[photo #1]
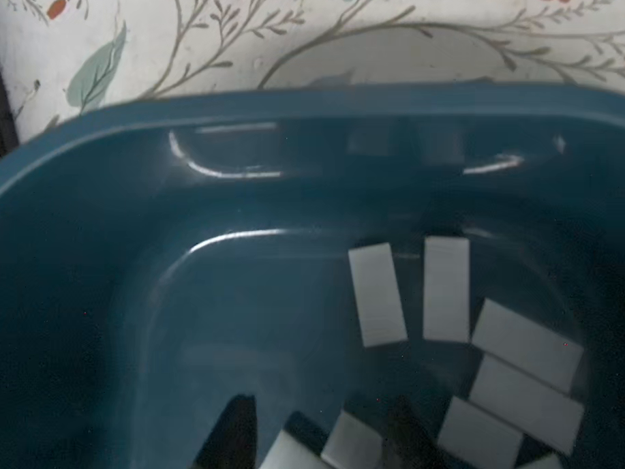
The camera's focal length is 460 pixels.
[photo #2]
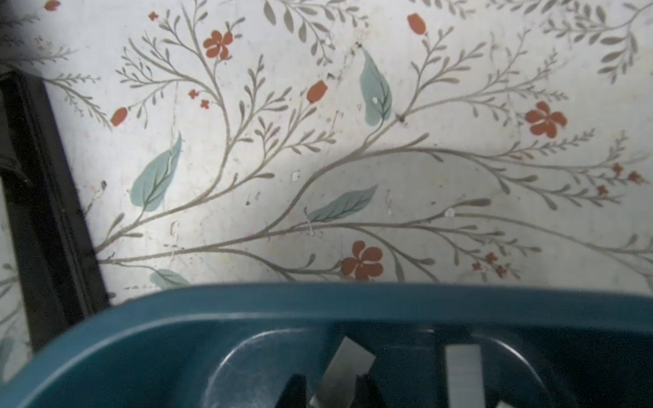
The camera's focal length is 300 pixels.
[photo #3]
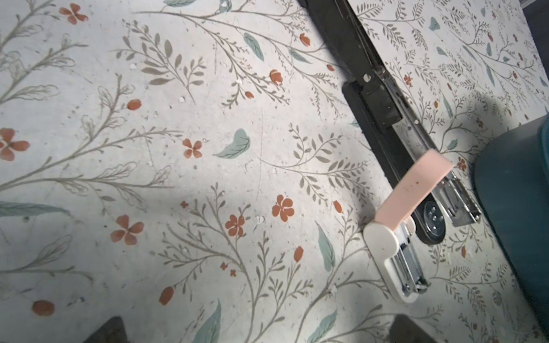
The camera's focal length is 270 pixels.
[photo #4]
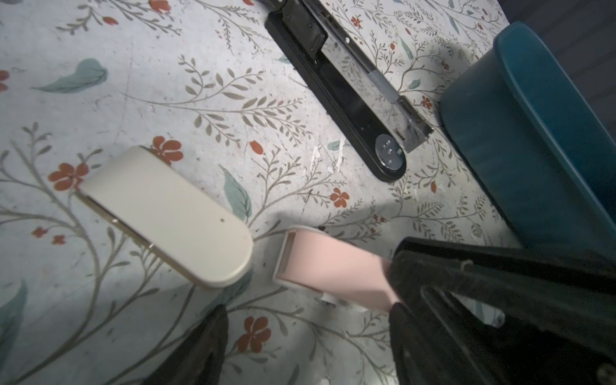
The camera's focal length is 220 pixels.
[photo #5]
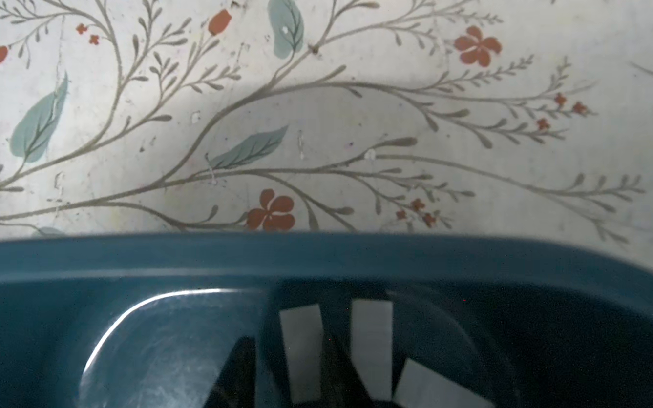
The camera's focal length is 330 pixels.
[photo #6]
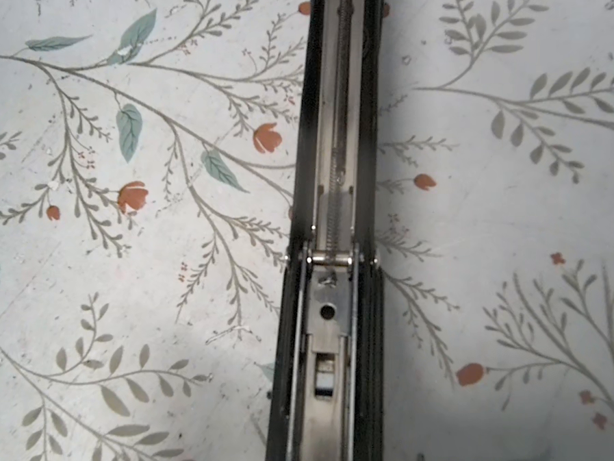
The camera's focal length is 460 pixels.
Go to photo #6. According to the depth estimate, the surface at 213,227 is 16.3 cm from the camera.
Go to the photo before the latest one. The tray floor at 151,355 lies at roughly 10.2 cm from the camera.
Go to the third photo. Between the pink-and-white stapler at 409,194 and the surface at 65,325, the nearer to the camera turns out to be the surface at 65,325.
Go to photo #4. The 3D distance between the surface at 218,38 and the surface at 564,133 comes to 39.4 cm.
